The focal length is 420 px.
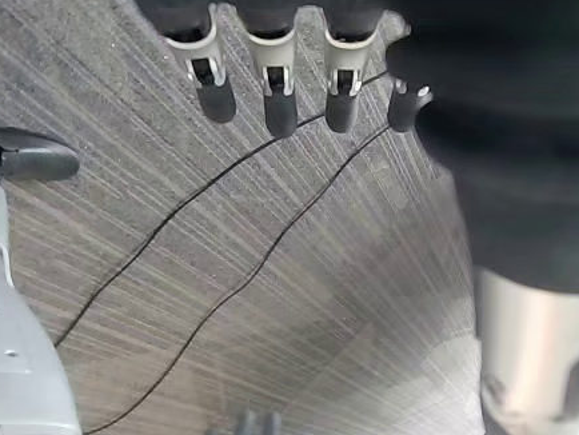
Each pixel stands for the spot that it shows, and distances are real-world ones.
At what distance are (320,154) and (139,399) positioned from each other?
0.74 m

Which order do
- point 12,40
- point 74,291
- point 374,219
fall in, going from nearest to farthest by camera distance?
1. point 12,40
2. point 74,291
3. point 374,219

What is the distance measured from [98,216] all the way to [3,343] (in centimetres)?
50.1

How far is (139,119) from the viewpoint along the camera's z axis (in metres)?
0.73

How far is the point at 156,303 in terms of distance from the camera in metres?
0.95

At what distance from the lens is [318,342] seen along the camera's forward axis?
1.30 meters

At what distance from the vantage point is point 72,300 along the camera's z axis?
862 mm

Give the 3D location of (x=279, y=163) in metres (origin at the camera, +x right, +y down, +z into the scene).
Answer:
(-0.019, -0.114, 0.886)

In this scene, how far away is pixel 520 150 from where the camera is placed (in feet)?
0.19

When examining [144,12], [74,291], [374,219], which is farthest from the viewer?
[374,219]

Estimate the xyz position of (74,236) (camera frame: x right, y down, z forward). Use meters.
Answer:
(-0.376, 0.034, 0.798)

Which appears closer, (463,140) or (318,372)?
(463,140)

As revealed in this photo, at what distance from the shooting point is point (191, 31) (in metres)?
0.13

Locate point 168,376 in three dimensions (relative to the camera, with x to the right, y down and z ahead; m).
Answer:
(-0.291, 0.393, 1.081)

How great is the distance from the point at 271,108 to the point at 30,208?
27.28 inches

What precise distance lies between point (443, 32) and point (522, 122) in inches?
0.68

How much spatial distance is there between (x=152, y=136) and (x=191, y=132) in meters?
0.06

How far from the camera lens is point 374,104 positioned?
0.91 meters

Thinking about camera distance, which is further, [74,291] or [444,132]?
[74,291]

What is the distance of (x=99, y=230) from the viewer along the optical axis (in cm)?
81.1

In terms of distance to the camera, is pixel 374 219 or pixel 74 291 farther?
pixel 374 219

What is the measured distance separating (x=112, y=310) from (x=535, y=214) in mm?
958

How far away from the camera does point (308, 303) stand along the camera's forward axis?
3.883ft
